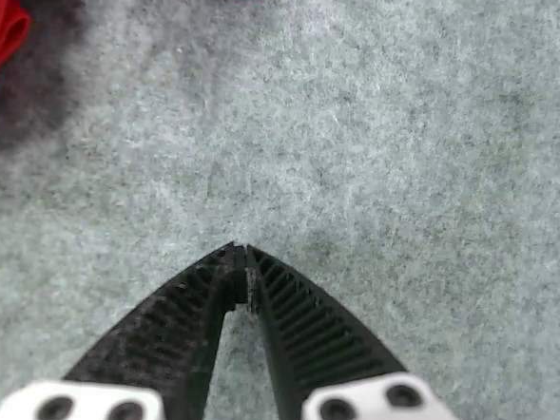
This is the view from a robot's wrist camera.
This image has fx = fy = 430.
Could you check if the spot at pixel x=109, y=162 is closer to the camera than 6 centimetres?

no

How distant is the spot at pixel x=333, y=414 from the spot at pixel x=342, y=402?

0.3 centimetres

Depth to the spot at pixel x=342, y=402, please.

7.2 centimetres

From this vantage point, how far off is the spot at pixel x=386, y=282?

14.7 centimetres

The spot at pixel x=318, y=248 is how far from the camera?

14.5 centimetres

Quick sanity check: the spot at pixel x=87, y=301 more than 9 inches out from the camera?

no

